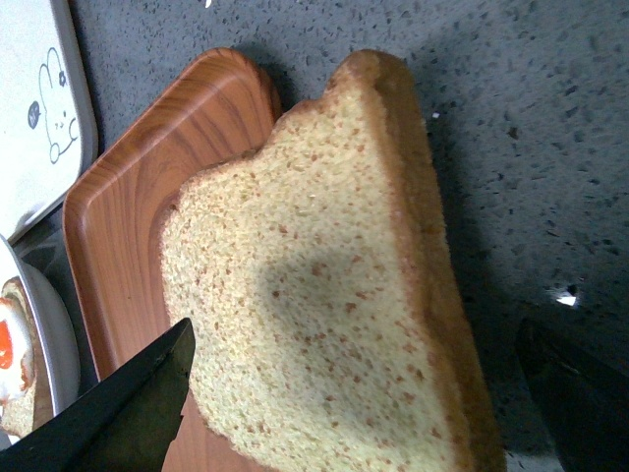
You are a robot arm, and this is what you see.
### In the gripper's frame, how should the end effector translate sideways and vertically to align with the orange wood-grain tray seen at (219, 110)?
Move 1.9 in to the left and 1.4 in up.

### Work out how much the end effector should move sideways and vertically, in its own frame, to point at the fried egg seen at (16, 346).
Aligning the claw with the fried egg seen at (16, 346) in the gripper's own frame takes 9.9 in to the left and 6.4 in down.

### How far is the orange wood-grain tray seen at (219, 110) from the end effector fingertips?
It measures 4.4 in.

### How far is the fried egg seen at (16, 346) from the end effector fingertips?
It measures 13.2 in.

